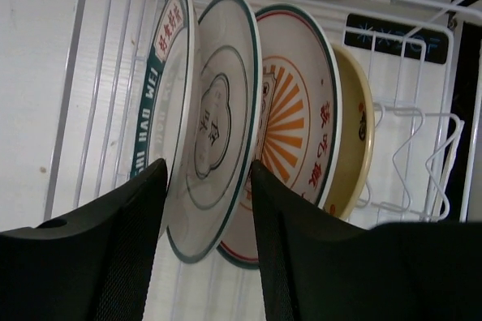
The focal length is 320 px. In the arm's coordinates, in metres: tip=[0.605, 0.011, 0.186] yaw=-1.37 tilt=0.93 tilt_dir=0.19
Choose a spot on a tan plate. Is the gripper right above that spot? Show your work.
Tan plate: pixel (356, 147)
Spot straight below the gripper: (210, 161)
Error right in the image ≈ 0.085 m
Error up in the image ≈ 0.009 m
Image right, in the arm's axes = (cos(yaw), sin(yaw)) = (cos(-1.37), sin(-1.37)) = (0.199, -0.980)
Image up, in the arm's axes = (-sin(yaw), cos(yaw)) = (0.980, 0.199)
Move = error right × image right + error up × image up = 0.085 × (0.199, -0.980) + 0.009 × (0.980, 0.199) = (0.026, -0.082) m
Goal = tip + move = (0.605, 0.011) + (0.026, -0.082) = (0.631, -0.071) m
Length of the move = √(0.026² + (-0.082)²) = 0.086 m
Lined up (within 0.02 m)? 0.086 ≥ 0.02, so no
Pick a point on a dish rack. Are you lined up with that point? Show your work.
Dish rack: pixel (414, 148)
Spot straight below the gripper: (210, 161)
Error right in the image ≈ 0.208 m
Error up in the image ≈ 0.008 m
Image right, in the arm's axes = (cos(yaw), sin(yaw)) = (cos(-1.37), sin(-1.37)) = (0.199, -0.980)
Image up, in the arm's axes = (-sin(yaw), cos(yaw)) = (0.980, 0.199)
Move = error right × image right + error up × image up = 0.208 × (0.199, -0.980) + 0.008 × (0.980, 0.199) = (0.049, -0.202) m
Goal = tip + move = (0.605, 0.011) + (0.049, -0.202) = (0.654, -0.191) m
Length of the move = √(0.049² + (-0.202)²) = 0.208 m
Lined up (within 0.02 m)? 0.208 ≥ 0.02, so no
